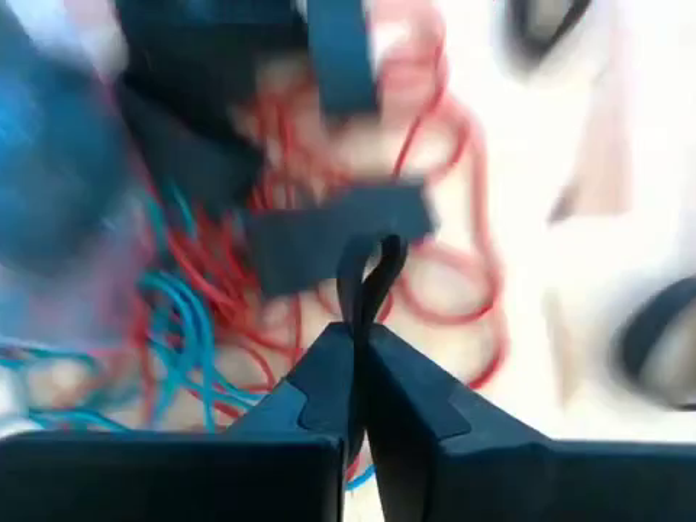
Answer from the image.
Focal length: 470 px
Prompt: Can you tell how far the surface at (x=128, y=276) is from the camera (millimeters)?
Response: I'd estimate 151 millimeters.

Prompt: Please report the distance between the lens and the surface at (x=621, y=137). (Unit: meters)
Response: The surface at (x=621, y=137) sits about 0.172 meters away.

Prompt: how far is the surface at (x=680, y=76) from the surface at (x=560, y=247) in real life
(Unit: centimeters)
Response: Estimated: 7.4 centimeters.

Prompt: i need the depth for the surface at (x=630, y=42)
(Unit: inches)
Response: Looks like 6.9 inches.

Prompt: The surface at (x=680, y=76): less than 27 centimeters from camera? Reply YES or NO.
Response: YES

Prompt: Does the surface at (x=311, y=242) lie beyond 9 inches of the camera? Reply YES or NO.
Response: NO

